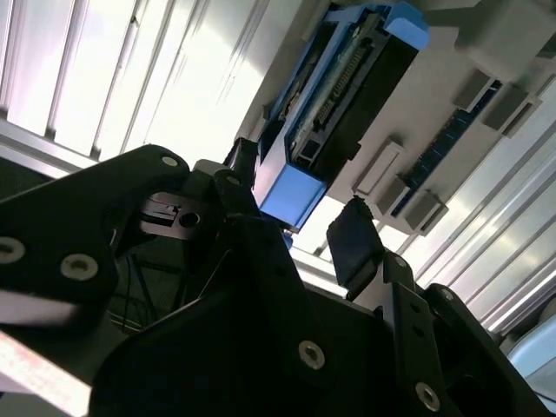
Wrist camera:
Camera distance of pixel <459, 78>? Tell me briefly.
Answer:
28.2 cm from the camera.
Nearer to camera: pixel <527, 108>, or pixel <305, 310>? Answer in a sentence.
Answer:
That's pixel <305, 310>.
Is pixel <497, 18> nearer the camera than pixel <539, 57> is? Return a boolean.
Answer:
True
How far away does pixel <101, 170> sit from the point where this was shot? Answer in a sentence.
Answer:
I'd say 8.6 cm.
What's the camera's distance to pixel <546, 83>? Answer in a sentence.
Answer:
I'd say 29.3 cm.
